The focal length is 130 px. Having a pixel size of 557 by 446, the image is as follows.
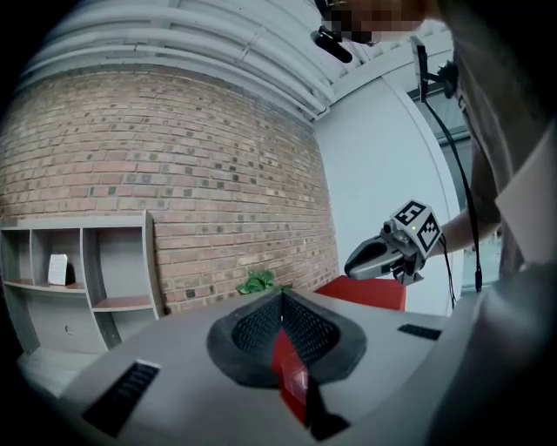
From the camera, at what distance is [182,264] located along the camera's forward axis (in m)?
0.499

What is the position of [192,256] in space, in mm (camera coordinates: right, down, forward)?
(-389, 150, 534)

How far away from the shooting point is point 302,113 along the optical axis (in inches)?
55.56

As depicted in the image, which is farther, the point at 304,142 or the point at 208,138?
the point at 304,142

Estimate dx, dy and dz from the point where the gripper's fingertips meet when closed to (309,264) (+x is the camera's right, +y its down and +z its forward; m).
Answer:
(0.249, 0.272, 0.903)

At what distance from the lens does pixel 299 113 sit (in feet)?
4.485

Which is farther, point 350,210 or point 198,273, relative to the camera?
point 350,210

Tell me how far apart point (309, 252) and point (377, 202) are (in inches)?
30.57

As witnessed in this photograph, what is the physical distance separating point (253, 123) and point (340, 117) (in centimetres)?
112.2

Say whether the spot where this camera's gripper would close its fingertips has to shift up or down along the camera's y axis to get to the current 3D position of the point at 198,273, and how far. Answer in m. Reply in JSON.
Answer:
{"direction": "down", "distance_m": 0.176}

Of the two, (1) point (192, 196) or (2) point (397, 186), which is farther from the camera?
(2) point (397, 186)

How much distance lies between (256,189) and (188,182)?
1.293 feet

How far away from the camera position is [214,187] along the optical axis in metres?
0.644

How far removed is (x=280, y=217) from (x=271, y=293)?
80.3cm

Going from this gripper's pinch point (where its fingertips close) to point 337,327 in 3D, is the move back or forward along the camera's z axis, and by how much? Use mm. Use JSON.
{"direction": "back", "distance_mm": 62}

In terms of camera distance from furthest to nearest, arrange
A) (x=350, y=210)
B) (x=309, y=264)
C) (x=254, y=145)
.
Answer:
(x=350, y=210)
(x=309, y=264)
(x=254, y=145)

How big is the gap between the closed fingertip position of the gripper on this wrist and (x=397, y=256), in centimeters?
21.0

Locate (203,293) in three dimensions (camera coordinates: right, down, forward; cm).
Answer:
(-35.1, 33.2, 53.0)

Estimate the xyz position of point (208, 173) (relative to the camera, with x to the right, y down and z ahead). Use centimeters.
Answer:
(-36.9, -26.9, 63.0)

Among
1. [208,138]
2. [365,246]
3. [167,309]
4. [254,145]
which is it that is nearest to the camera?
[365,246]

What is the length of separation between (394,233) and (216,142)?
35.90 inches

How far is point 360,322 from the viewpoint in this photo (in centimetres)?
4.7

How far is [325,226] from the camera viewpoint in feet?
4.067

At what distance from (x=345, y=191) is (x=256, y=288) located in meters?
1.246

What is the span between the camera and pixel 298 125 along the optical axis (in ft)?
4.197

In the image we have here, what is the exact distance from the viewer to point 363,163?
1.098 metres

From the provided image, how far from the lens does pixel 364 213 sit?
1116 millimetres
